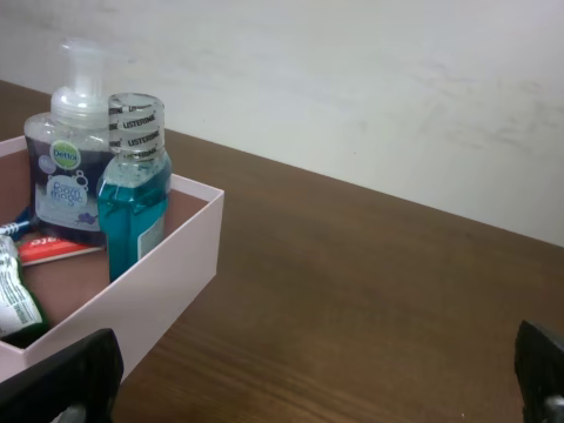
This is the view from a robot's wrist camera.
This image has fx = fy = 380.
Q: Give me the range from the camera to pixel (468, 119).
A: 53.2 cm
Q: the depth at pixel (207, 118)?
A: 66.4 cm
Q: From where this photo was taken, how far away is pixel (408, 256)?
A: 46.3 cm
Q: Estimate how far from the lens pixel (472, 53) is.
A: 49.6 cm
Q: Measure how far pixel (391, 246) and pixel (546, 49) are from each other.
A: 32.3 cm
